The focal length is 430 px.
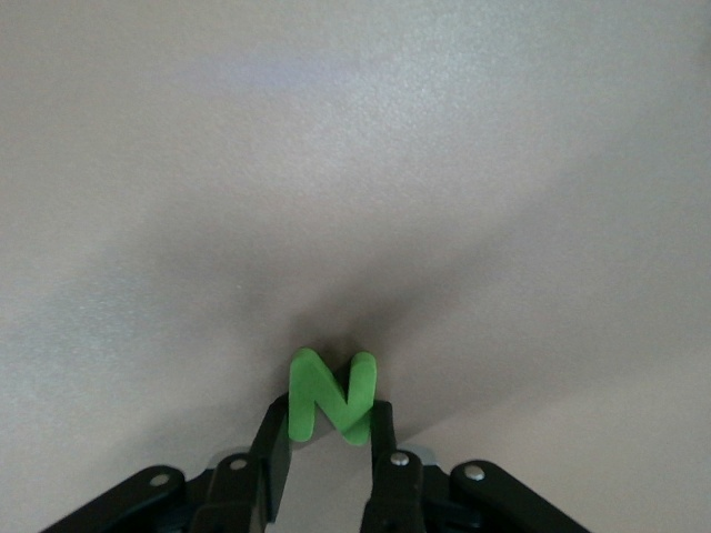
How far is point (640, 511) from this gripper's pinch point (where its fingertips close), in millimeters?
128

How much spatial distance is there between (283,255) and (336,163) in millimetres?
36

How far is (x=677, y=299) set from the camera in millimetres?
152

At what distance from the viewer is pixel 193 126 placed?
0.454 ft

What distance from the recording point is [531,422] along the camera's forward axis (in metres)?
0.160

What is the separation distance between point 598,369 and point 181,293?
0.499 feet

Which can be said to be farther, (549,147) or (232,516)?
(549,147)

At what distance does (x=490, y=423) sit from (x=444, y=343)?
0.037m

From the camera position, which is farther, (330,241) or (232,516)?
(330,241)

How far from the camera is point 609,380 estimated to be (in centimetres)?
15.7

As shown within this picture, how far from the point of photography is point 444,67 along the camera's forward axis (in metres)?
0.137

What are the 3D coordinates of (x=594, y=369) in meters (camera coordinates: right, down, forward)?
(0.087, 0.037, 0.156)

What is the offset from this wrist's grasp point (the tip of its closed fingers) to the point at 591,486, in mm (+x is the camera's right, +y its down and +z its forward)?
(102, 25, 2)

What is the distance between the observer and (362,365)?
146 mm

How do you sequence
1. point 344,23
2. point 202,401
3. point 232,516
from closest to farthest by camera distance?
point 232,516, point 344,23, point 202,401

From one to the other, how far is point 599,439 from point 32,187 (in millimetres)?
221

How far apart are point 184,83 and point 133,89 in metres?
0.016

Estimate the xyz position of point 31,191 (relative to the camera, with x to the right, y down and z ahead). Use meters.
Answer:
(-0.108, -0.025, 0.141)

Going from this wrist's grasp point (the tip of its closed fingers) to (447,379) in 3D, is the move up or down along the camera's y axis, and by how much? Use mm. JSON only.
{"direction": "up", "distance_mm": 19}

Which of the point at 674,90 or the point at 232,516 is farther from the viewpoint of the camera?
the point at 674,90

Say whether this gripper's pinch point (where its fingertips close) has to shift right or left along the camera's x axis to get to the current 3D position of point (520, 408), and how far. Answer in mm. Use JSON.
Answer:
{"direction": "right", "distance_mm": 71}

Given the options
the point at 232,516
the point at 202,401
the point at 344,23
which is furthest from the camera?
the point at 202,401

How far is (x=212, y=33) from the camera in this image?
134mm

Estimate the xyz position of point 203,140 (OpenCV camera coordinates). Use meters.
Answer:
(-0.050, -0.042, 0.139)

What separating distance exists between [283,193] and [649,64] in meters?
0.126

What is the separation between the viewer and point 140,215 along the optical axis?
0.143 m

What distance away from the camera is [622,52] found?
13.7 cm
